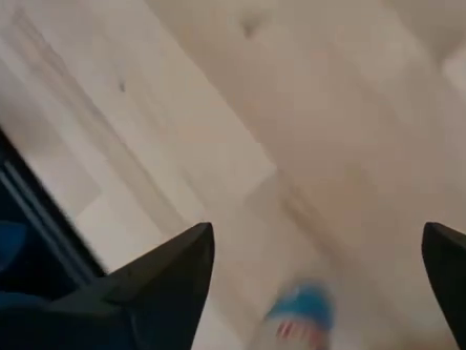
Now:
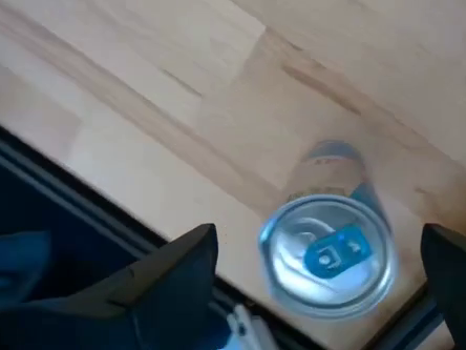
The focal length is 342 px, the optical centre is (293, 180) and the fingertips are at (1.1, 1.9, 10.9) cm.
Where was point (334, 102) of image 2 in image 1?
[317, 247]
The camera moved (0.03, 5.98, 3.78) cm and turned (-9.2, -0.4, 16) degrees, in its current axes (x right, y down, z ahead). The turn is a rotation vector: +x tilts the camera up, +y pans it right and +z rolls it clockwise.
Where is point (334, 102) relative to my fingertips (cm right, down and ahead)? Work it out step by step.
Same point in image 1: (317, 247)
Lens distortion: small
Without the rotation = (317, 247) rotated by (9.2, 0.4, -16) degrees = (329, 183)
Parallax in y = 183 - 102 = 81 px
Pixels from centre = 183 - 180 = 3 px
Depth = (focal length * move down - pixels from centre * move ahead) / parallax = (342 * 5.98 - 3 * 3.78) / 81 = (2045.16 - 11.34) / 81 = 2033.82 / 81 = 25.1 cm
Right of the camera = (x - centre x) * depth / focal length = (334 - 293) * 25.1 / 342 = 3.0 cm
Down from the camera = (y - centre y) * depth / focal length = (102 - 180) * 25.1 / 342 = -5.7 cm
From the fingertips = (right, down, depth) - fingertips = (3.0, -5.7, 25.1) - (1.1, 1.9, 10.9) = (1.9, -7.6, 14.2) cm
Would closing now pinch that exact spot? no
